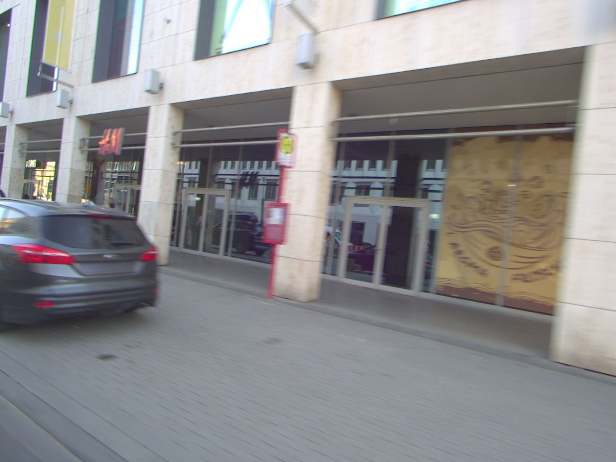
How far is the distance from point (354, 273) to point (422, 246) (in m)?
7.90

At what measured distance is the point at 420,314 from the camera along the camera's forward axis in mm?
7600

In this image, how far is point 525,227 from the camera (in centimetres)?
842

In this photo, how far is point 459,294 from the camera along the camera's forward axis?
9.04 metres

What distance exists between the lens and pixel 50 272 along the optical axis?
397 cm

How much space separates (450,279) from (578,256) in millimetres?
4107

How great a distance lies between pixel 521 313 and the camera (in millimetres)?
8296

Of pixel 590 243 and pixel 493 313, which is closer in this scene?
pixel 590 243

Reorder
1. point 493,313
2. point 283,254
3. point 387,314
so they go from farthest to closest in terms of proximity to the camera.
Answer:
point 493,313
point 283,254
point 387,314

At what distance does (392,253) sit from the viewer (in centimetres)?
1299

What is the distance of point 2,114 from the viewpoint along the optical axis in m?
15.6

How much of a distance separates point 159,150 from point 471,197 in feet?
26.7

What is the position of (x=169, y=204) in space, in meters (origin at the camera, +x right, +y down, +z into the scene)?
(-3.84, -0.71, 10.56)

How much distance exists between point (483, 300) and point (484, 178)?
2.73m

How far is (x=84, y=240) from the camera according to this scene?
4248 millimetres

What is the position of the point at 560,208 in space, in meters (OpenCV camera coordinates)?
(5.37, -0.45, 8.08)

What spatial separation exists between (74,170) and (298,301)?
1016cm

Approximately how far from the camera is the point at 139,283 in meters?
4.71

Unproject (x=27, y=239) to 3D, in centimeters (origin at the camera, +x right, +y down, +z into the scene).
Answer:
(-301, 9, 408)

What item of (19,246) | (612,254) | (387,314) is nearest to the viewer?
(19,246)

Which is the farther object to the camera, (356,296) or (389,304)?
(356,296)

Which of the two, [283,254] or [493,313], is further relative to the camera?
[493,313]

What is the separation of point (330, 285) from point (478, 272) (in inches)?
149
